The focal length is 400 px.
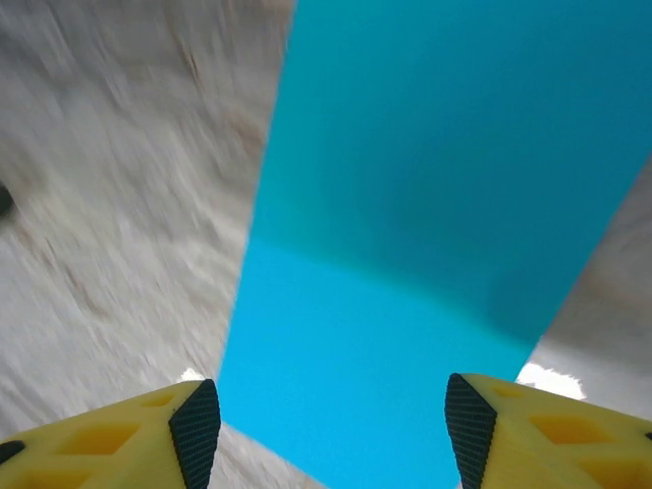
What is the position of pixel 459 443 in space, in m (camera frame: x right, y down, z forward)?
(0.029, 0.044, 0.087)

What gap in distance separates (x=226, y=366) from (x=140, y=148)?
0.294 ft

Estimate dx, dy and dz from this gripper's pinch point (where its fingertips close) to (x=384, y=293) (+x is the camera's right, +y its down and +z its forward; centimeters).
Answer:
(1.7, -2.0, 3.0)

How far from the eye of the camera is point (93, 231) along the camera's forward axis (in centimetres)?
16.8

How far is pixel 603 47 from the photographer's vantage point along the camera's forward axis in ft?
0.286

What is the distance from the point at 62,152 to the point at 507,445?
0.607 feet

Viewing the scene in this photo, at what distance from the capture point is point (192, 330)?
0.160 m

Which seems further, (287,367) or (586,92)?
(287,367)

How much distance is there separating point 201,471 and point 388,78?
0.105 metres

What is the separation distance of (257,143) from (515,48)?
0.076m

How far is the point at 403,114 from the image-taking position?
4.23 inches

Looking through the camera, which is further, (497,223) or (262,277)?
(262,277)

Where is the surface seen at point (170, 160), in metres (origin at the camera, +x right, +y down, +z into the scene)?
(-0.056, -0.030, 0.142)

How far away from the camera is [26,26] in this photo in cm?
15.3

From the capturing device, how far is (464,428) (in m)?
0.084

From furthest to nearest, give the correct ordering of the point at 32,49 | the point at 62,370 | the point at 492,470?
the point at 62,370, the point at 32,49, the point at 492,470

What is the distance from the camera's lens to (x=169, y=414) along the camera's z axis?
0.073m

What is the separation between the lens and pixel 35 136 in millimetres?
167

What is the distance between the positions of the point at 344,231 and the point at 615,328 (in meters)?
0.076

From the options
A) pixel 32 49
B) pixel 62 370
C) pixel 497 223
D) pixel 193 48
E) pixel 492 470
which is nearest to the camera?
pixel 492 470

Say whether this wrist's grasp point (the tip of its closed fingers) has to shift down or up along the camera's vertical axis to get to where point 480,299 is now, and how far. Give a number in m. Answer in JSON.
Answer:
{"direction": "up", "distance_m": 0.020}

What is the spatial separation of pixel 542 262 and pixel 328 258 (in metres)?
0.061

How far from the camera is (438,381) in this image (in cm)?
12.4

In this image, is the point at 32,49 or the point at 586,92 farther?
the point at 32,49

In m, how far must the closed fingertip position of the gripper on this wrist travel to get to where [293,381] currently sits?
0.057

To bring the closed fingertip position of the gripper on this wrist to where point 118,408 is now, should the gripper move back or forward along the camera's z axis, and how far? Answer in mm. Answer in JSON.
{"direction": "back", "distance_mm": 17}

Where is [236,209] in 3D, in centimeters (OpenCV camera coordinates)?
(-3.1, -1.2, 13.6)
